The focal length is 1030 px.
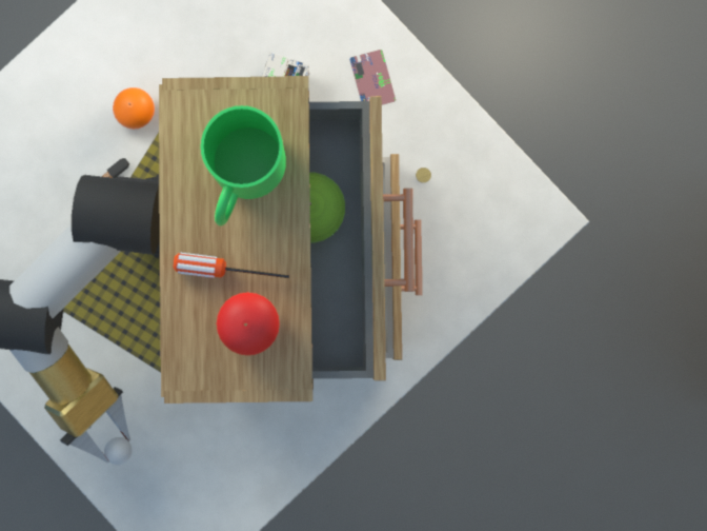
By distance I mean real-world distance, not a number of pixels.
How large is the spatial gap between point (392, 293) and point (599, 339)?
1001 millimetres

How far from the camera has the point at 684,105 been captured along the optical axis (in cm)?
240.1

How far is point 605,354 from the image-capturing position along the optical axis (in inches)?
93.37

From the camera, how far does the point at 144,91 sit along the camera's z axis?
1576mm

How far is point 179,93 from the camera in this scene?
107.8cm

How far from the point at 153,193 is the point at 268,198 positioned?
0.24 meters

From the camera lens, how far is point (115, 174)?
5.229 ft

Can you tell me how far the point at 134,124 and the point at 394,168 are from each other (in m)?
0.40

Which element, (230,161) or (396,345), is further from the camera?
(396,345)

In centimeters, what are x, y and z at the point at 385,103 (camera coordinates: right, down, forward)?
(5.0, -25.4, 162.5)

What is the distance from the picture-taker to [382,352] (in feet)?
3.57

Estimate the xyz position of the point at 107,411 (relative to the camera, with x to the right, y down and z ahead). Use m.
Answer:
(-0.347, 0.206, 1.448)

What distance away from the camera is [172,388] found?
1.06 metres

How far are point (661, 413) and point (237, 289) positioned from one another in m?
1.57

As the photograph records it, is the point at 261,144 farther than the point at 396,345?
No

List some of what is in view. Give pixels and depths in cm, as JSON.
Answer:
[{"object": "mug", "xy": [242, 156], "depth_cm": 107.3}, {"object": "card", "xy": [372, 76], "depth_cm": 162.6}, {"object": "plug", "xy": [117, 169], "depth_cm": 159.4}, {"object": "ball", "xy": [118, 450], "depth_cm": 145.7}]

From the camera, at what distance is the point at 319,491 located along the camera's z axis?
7.663 feet
